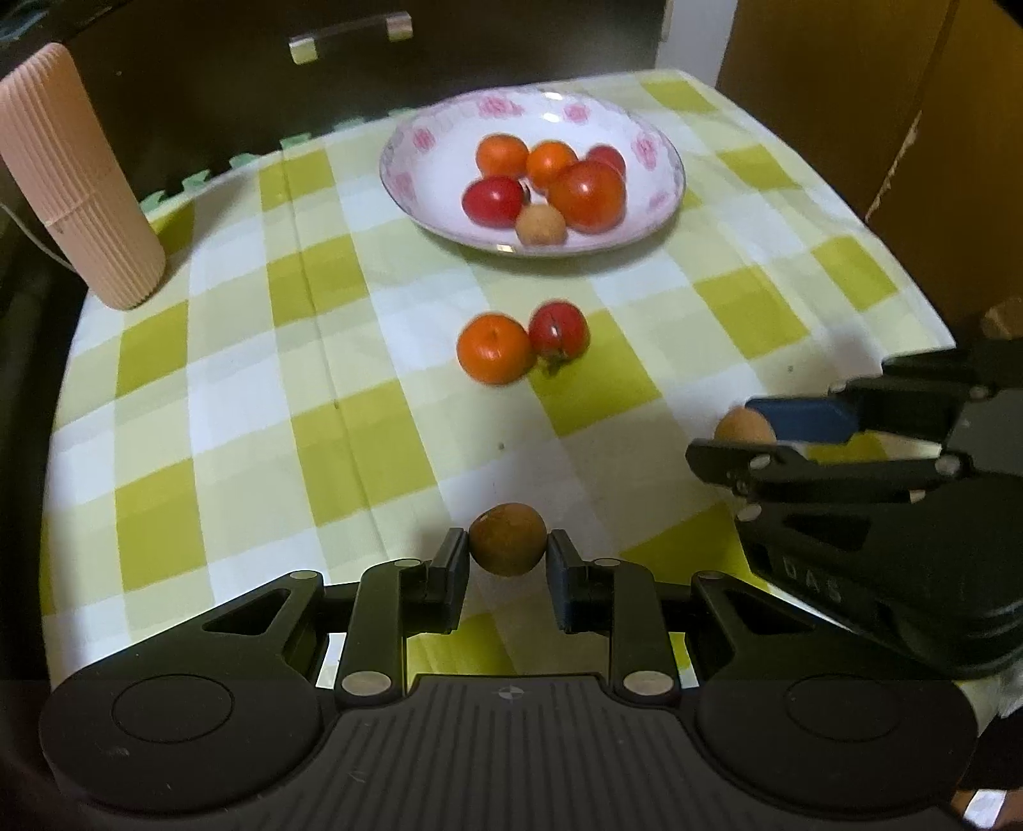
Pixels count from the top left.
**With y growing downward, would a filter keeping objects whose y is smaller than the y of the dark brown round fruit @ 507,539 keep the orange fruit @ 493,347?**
yes

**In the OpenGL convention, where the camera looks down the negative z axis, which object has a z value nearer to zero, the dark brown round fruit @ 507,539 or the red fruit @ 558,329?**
the dark brown round fruit

